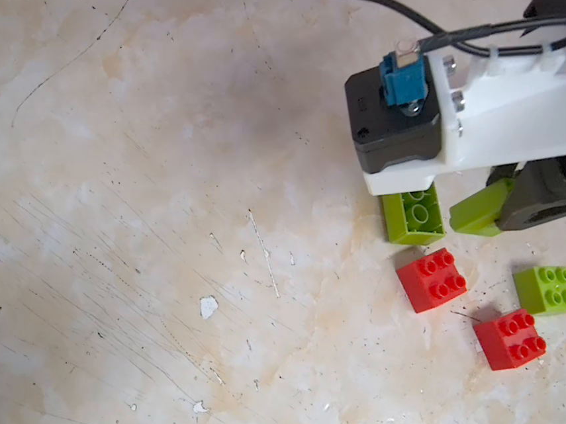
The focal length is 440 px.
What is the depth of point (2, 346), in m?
0.23
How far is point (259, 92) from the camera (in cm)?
32.9
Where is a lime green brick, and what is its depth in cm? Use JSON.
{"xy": [415, 220], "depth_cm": 30.5}
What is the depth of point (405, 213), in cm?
31.1
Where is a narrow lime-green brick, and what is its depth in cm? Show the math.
Location: (547, 297)
Opposite edges: (543, 267), (550, 314)
Apparent size = sqrt((550 - 543)^2 + (314 - 267)^2) = 48 px
Real size ≈ 3.2 cm
Depth = focal length * real size / apparent size = 440 * 3.2 / 48 = 29.3 cm
